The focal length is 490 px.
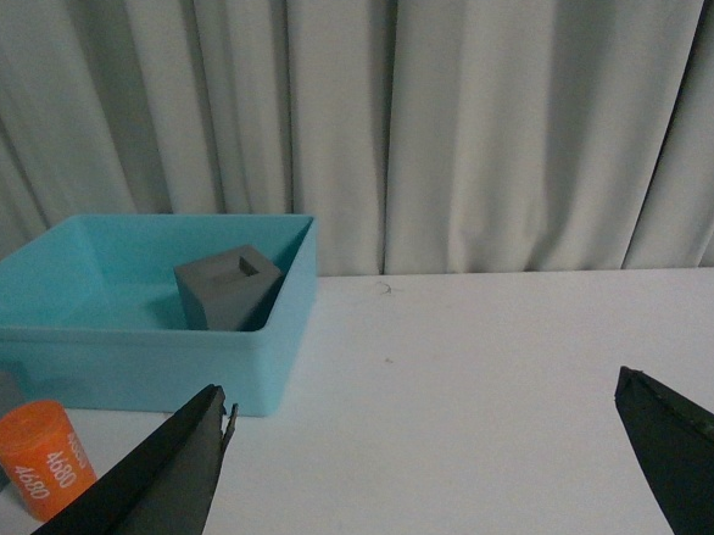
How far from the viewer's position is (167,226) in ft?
1.922

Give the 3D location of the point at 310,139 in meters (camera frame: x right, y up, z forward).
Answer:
(-0.052, 0.141, 0.541)

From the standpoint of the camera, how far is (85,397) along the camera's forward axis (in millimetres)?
441

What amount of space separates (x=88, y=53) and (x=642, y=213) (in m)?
0.664

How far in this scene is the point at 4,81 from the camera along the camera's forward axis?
522 mm

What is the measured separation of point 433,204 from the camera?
57.9 cm

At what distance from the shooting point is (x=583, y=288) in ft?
1.971

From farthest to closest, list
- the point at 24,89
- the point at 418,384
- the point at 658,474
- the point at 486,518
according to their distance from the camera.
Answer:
1. the point at 24,89
2. the point at 418,384
3. the point at 486,518
4. the point at 658,474

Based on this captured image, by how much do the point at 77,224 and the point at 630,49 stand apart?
2.116ft

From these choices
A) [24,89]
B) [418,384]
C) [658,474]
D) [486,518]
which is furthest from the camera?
[24,89]

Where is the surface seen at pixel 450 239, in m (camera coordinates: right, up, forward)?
(0.116, 0.035, 0.606)

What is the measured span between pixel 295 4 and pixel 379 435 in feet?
1.337

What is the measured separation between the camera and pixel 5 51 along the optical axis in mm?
504

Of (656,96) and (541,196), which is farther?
(541,196)

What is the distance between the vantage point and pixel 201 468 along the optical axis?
0.087 m

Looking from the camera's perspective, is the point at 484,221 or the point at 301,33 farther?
the point at 484,221

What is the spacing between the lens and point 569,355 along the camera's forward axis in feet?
1.626

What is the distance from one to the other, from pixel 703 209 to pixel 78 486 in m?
0.697

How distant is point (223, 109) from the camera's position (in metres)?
0.529

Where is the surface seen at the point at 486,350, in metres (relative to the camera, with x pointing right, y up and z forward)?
(0.136, -0.087, 0.505)

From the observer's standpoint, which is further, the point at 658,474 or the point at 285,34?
the point at 285,34

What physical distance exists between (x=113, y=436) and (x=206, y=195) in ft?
0.957

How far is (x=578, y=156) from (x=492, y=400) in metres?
0.299
